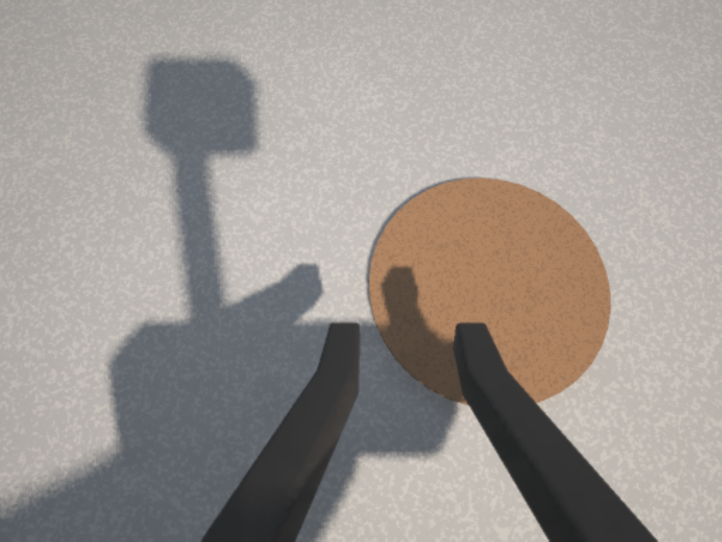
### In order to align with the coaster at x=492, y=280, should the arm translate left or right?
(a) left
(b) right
b

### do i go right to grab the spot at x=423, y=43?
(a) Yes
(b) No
a

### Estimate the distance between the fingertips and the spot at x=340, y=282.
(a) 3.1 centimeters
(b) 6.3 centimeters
b

